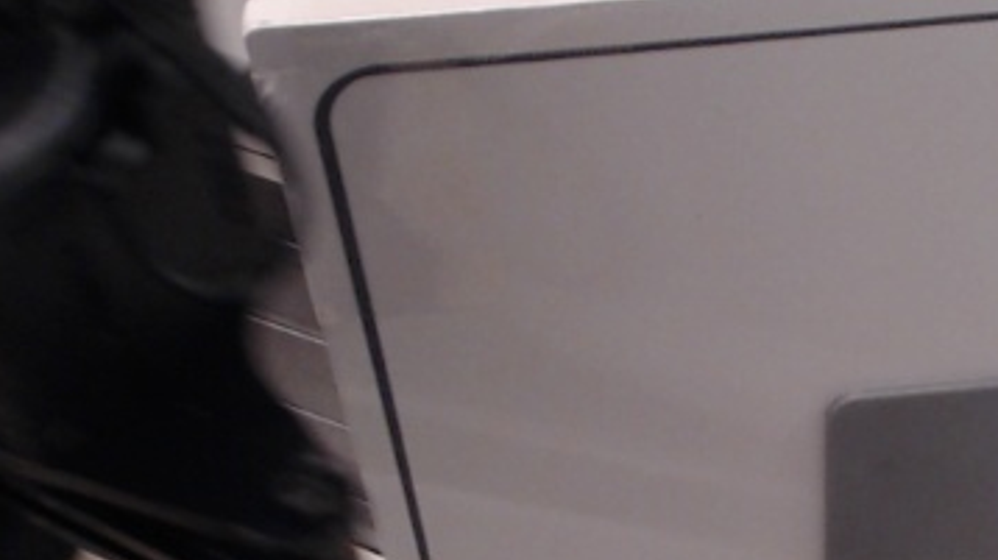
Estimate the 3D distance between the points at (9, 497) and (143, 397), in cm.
3.8
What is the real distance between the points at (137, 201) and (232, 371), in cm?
2.4
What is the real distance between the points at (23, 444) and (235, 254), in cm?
3.8
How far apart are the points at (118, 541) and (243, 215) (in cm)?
4.7
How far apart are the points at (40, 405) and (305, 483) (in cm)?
3.3
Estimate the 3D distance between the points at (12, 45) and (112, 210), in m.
0.025
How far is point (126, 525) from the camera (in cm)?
22.4
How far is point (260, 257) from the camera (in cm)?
22.9
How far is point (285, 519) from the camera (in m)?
0.200
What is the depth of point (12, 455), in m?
0.208
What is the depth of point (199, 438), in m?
0.209
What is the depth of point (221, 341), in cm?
22.0
